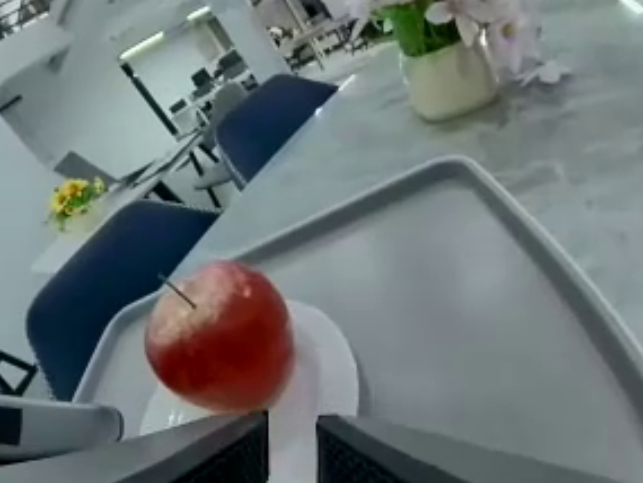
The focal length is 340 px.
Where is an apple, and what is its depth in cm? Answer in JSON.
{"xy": [217, 337], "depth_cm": 14.8}
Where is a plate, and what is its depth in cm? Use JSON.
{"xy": [321, 387], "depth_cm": 16.5}
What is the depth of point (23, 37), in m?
2.963
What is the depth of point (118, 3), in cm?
359.4
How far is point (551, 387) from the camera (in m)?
0.118
